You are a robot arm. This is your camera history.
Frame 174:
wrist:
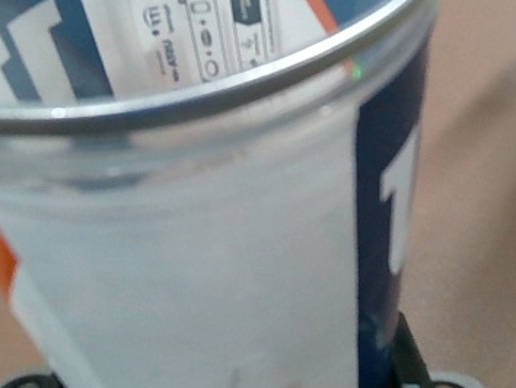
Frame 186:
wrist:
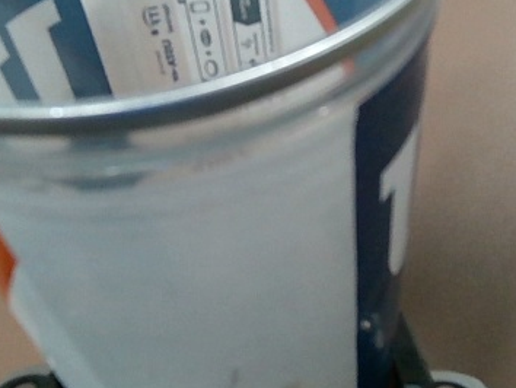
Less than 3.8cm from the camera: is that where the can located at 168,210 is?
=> no
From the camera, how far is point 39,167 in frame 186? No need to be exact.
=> The photo places point 39,167 in frame 186 at a depth of 6cm.
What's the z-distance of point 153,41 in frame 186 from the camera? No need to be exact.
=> Point 153,41 in frame 186 has a depth from the camera of 14cm.
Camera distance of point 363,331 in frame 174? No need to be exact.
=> The photo places point 363,331 in frame 174 at a depth of 10cm.
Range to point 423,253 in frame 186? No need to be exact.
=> Seen from the camera, point 423,253 in frame 186 lies at a depth of 30cm.
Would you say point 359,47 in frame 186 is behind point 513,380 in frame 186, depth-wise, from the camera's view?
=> no
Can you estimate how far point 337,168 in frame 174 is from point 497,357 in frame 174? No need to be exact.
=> The 3D distance between point 497,357 in frame 174 and point 337,168 in frame 174 comes to 32cm.
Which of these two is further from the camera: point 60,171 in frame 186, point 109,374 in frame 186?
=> Between point 109,374 in frame 186 and point 60,171 in frame 186, the one that lies farther from the camera is point 109,374 in frame 186.
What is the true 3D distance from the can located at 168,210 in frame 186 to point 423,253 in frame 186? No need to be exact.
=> The direct distance between the can located at 168,210 in frame 186 and point 423,253 in frame 186 works out to 26cm.
